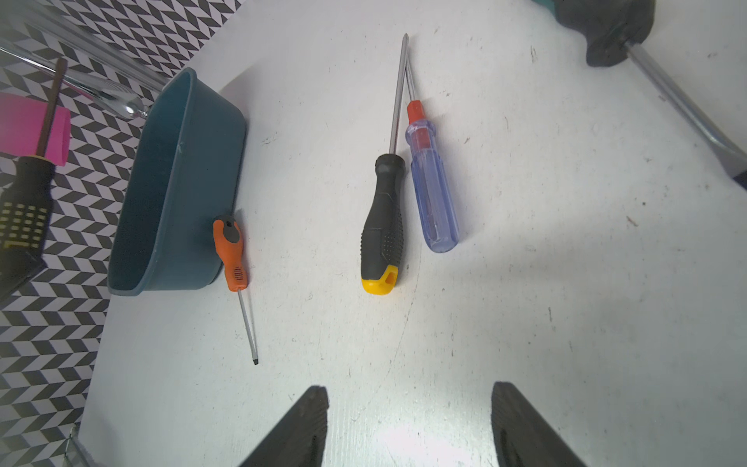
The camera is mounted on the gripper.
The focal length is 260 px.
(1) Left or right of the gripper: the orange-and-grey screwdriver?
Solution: left
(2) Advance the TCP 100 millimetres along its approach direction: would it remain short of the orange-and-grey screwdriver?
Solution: yes
